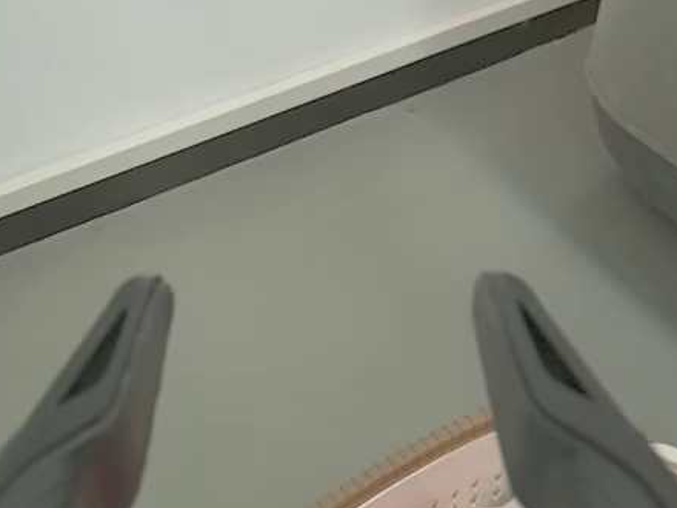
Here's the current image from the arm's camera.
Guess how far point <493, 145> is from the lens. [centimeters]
~74.8 centimeters.
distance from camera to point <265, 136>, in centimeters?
~73.6 centimeters.
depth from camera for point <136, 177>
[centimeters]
~68.6 centimeters.
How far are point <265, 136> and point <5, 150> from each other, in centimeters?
~24.4 centimeters.
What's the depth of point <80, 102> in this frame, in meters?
~0.614 meters.
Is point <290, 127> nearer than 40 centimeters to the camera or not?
No.
